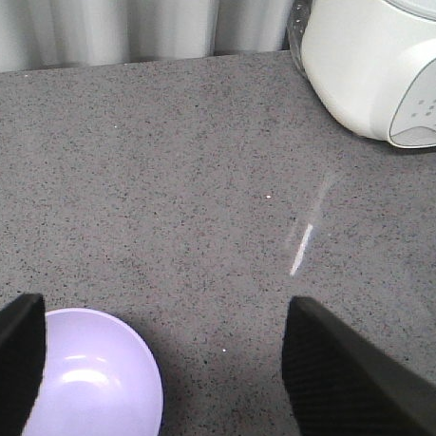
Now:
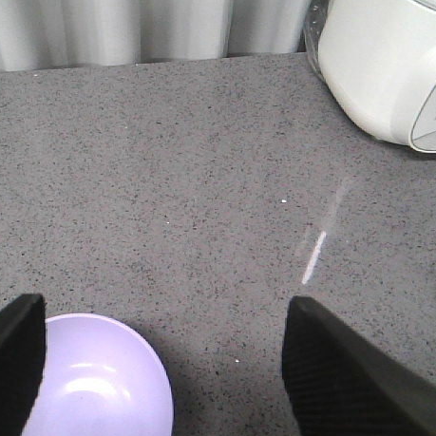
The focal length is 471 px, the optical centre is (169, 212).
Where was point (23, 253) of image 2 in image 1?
[17, 250]
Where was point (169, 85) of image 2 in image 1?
[157, 83]
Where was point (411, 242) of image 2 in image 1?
[390, 234]
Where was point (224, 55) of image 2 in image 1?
[211, 54]
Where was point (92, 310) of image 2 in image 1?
[85, 304]
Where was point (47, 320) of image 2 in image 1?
[45, 318]
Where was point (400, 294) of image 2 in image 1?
[378, 284]
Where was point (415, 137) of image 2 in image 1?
[393, 133]
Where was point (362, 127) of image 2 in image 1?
[343, 124]
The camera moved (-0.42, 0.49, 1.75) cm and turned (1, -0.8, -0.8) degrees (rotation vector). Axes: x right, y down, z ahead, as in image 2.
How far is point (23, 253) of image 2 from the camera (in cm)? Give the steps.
Match in image 1: (17, 250)
Lens distortion: small
Corrected for the turn = (17, 250) rotated by (-1, 0.8, 0.8) degrees = (23, 256)
Parallax in y = 256 - 253 = 3 px, too small to triangulate
Depth: about 44.2 cm
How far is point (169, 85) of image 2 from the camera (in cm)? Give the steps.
Match in image 1: (157, 83)
Lens distortion: small
Corrected for the turn = (157, 83) rotated by (-1, 0.8, 0.8) degrees = (165, 92)
Parallax in y = 92 - 85 = 7 px, too small to triangulate
Depth: about 59.4 cm
